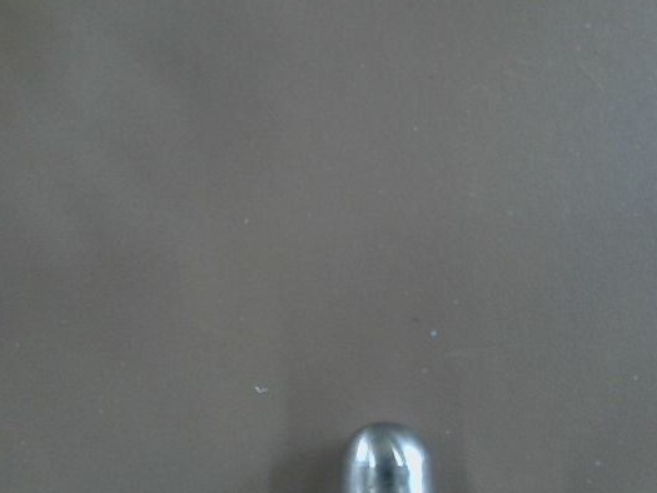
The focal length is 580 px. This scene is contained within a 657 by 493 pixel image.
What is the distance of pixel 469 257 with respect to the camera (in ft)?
0.538

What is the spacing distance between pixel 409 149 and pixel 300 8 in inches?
2.14

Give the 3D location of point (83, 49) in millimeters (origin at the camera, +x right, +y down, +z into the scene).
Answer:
(-74, -60, 178)

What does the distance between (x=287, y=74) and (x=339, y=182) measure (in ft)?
0.119

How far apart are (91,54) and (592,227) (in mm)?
156

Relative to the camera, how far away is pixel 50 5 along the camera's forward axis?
7.12 inches

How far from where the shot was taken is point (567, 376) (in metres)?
0.158

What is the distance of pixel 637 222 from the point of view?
0.533ft

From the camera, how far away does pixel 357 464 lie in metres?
0.152

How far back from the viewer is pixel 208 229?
0.169 m

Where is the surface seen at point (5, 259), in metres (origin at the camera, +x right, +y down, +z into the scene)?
(-0.094, 0.004, 0.172)

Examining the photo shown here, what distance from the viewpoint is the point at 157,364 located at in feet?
0.542

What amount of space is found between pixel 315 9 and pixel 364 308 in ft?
0.297

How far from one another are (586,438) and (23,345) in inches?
6.28

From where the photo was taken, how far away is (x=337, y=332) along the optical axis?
16.3cm

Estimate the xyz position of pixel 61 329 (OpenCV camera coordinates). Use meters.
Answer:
(-0.076, 0.024, 0.168)

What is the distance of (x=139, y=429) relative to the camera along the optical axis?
0.535ft

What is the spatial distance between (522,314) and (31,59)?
16.4 cm
